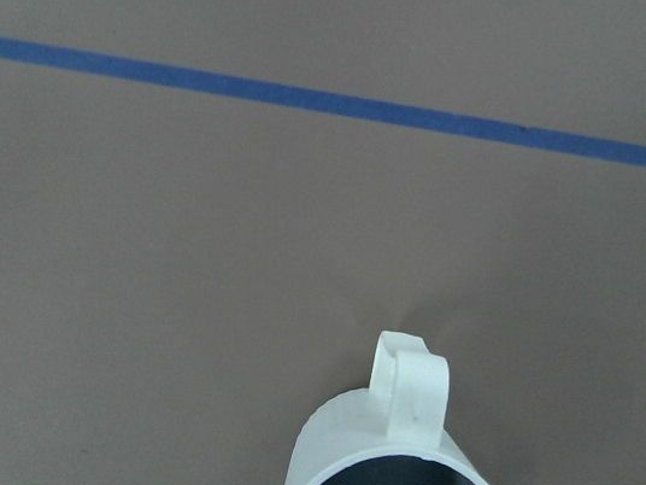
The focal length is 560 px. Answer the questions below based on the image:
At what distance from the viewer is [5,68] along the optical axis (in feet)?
0.942

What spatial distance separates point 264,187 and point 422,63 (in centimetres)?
10.2

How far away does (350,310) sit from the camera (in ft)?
0.923

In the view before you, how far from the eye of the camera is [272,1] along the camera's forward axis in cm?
28.8

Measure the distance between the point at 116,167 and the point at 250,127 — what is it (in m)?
0.070

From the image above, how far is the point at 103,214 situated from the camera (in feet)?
0.929

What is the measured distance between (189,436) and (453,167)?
7.44 inches

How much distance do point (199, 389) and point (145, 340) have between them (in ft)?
0.119

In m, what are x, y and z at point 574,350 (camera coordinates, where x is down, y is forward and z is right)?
(0.054, 0.280, 0.126)

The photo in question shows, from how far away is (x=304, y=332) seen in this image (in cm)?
28.1

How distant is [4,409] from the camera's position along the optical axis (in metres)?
0.279

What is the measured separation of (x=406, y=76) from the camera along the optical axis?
28.6cm

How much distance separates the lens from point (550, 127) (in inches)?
11.21

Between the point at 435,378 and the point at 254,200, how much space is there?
0.134 metres

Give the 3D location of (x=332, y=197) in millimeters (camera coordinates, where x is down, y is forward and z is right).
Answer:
(-23, 284, 5)

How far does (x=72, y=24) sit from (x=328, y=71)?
0.433 ft

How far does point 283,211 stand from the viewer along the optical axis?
0.283 metres

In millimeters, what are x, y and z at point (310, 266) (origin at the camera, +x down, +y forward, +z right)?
(12, 282, -6)
